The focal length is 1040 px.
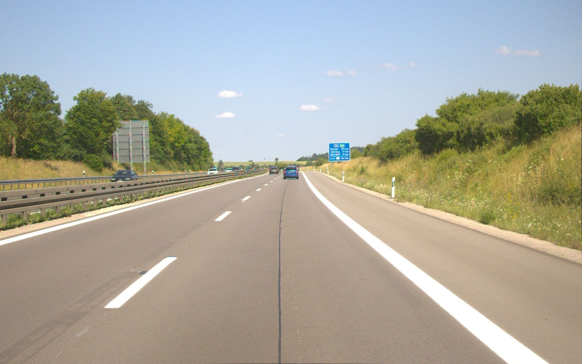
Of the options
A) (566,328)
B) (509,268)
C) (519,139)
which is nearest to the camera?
(566,328)

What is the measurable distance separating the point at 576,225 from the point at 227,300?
1421cm

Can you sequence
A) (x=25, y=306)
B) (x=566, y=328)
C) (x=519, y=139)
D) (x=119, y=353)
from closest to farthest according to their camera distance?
1. (x=119, y=353)
2. (x=566, y=328)
3. (x=25, y=306)
4. (x=519, y=139)

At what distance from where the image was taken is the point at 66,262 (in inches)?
643

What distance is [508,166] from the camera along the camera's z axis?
142 ft

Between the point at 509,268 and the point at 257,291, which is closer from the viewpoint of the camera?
the point at 257,291

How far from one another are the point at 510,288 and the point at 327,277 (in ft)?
8.34

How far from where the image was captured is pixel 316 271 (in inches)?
596

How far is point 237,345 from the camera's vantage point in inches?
351

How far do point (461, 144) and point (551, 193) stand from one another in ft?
125

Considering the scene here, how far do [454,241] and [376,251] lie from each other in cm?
305

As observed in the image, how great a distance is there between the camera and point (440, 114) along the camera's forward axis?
243 ft

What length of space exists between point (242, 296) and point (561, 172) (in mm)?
22437

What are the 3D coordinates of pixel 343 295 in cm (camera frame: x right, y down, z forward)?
(64, 138, 1233)

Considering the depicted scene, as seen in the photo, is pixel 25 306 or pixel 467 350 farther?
pixel 25 306

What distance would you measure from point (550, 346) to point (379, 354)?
5.15 ft

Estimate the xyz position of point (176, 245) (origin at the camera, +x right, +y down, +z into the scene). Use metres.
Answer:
(-2.15, 1.28, 19.84)

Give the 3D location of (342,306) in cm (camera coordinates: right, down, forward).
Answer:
(59, 139, 1128)

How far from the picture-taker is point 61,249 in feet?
61.5

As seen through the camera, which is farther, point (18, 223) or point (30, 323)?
point (18, 223)

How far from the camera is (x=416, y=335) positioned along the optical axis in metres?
9.50

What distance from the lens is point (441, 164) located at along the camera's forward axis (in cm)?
6610

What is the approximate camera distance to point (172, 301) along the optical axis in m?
11.8
